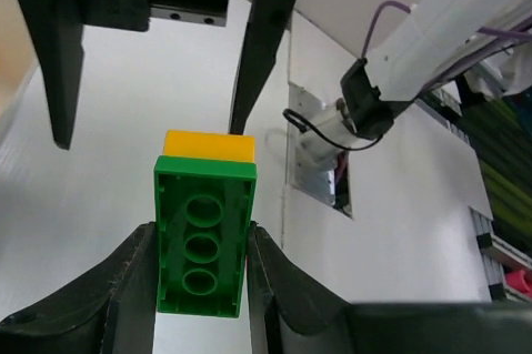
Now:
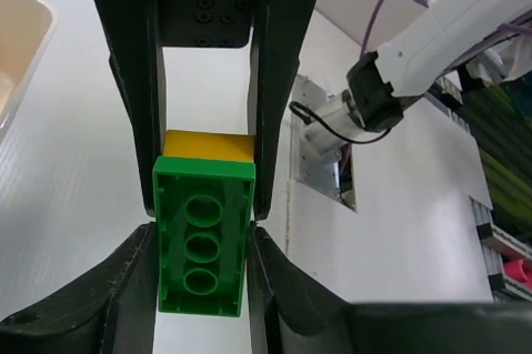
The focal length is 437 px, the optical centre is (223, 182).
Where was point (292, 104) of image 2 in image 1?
[287, 112]
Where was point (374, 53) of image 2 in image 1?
[364, 59]
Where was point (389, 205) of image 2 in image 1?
[386, 213]
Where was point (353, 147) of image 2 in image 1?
[349, 155]
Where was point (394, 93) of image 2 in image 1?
[382, 97]
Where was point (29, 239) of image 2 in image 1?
[26, 236]
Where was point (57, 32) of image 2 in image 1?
hidden
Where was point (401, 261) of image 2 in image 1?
[398, 268]
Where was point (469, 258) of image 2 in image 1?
[468, 267]
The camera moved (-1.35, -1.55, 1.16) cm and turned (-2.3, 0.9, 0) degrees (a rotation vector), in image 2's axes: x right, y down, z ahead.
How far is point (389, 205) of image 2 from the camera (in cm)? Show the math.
Match in image 1: (386, 213)
Lens distortion: small
Corrected for the turn = (386, 213) rotated by (2.3, -0.9, 0) degrees = (378, 195)
Disparity in x = 378 - 389 = -11 px
Pixels from centre = 378 - 223 = 155 px
Depth = (focal length * move right - pixels from centre * move ahead) / disparity = (437 * (-1.35) - 155 * 1.16) / (-11) = (-589.95 - 179.8) / (-11) = -769.75 / (-11) = 70.0 cm
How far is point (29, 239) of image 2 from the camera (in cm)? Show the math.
Match in image 1: (26, 236)
Lens distortion: small
Corrected for the turn = (26, 236) rotated by (2.3, -0.9, 0) degrees = (19, 219)
Disparity in y = 219 - 239 = -20 px
Pixels from centre = 219 - 182 = 37 px
Depth = (focal length * move down - pixels from centre * move ahead) / disparity = (437 * (-1.55) - 37 * 1.16) / (-20) = (-677.35 - 42.92) / (-20) = -720.27 / (-20) = 36.0 cm
